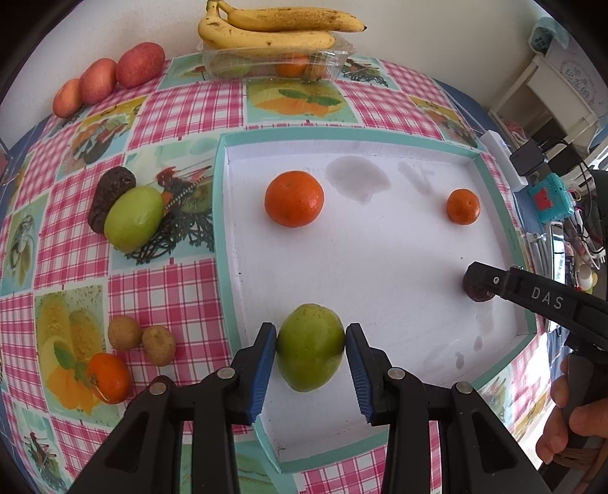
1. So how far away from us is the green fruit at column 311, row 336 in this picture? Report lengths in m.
0.108 m
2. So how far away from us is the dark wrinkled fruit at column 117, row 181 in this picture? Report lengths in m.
0.123 m
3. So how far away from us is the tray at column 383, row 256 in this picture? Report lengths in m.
0.172 m
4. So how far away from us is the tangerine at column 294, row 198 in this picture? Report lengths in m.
0.138 m
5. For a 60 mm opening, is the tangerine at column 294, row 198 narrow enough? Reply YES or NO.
YES
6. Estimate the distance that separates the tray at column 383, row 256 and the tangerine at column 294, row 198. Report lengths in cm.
8.1 cm
